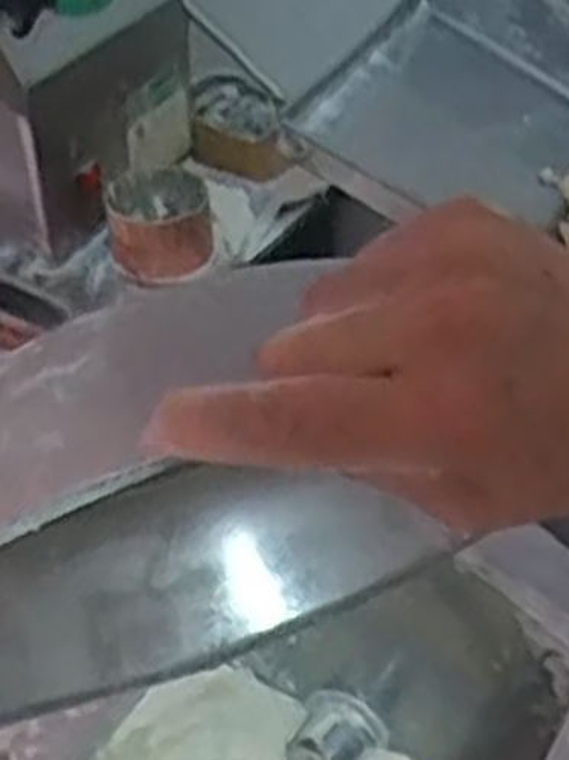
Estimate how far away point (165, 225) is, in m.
1.15
